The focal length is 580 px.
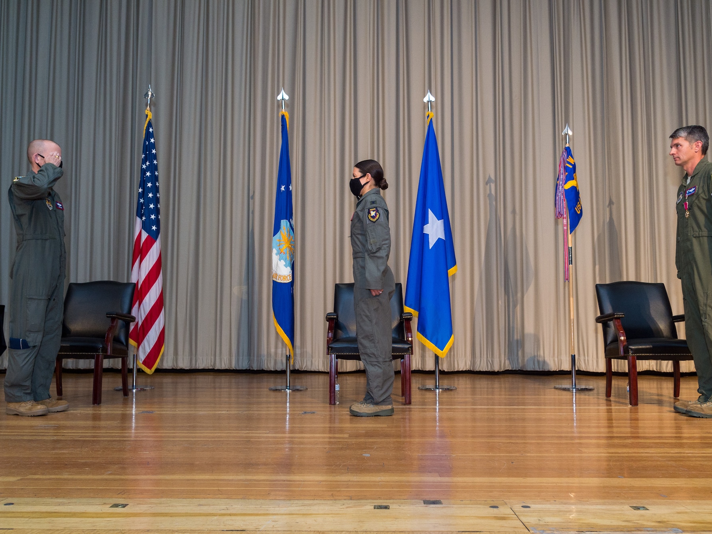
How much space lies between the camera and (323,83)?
6.71 m

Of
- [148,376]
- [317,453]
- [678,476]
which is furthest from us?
[148,376]

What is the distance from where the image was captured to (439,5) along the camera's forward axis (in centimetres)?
672

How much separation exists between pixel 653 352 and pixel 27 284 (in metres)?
3.99

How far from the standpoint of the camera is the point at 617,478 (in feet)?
6.43

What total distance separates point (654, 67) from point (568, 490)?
619cm

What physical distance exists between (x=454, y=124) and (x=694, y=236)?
139 inches

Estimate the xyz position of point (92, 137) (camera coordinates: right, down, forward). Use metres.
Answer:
(-3.02, -1.49, 6.79)

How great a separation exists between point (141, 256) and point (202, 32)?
9.53ft

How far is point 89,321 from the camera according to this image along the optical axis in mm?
4752

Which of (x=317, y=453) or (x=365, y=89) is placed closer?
(x=317, y=453)

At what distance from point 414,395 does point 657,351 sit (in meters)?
1.76

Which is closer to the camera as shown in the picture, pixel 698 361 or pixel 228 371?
pixel 698 361

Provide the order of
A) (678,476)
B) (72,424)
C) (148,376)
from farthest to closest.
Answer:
(148,376) > (72,424) > (678,476)

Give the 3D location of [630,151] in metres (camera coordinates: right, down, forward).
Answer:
(3.07, -1.29, 6.46)

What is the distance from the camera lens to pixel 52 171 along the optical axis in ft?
11.3

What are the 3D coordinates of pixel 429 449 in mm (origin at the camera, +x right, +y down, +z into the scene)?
(312, 775, 2477)

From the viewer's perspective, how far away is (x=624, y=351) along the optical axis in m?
3.99

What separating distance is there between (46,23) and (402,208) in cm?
470

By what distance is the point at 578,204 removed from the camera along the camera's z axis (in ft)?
17.5

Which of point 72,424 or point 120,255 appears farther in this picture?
point 120,255

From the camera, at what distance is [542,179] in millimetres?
6474

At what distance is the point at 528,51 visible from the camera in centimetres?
665
